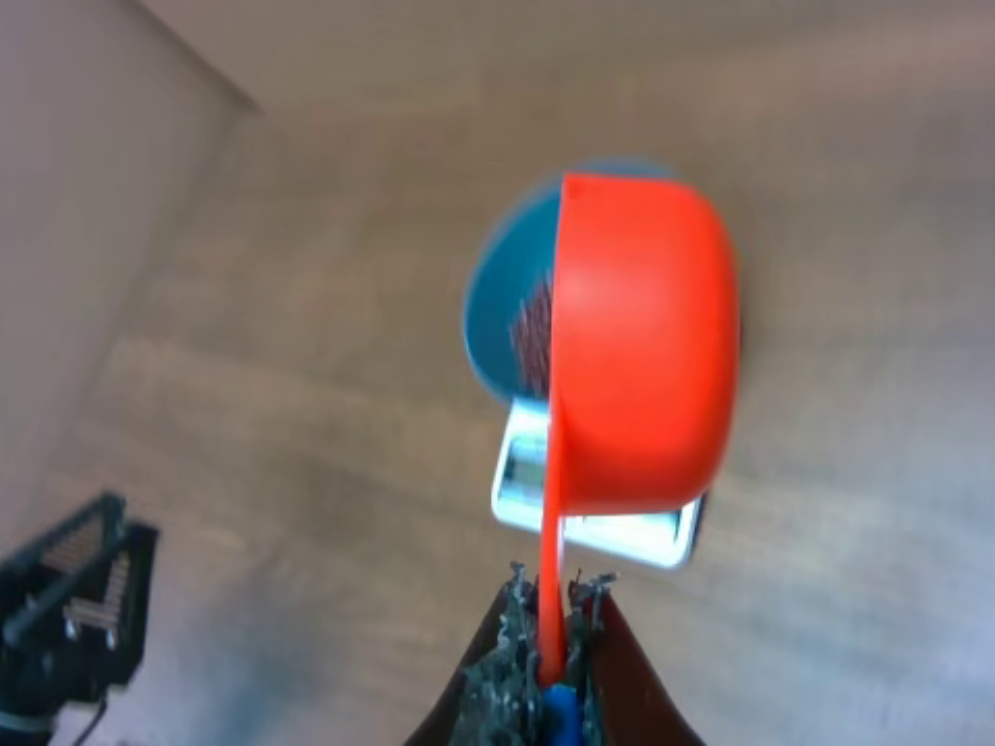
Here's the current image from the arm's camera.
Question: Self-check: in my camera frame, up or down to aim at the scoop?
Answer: Up

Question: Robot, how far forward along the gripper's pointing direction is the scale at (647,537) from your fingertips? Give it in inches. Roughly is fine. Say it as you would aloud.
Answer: Eleven inches

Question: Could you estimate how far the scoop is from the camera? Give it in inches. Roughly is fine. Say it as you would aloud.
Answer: Three inches

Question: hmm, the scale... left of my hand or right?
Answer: Right

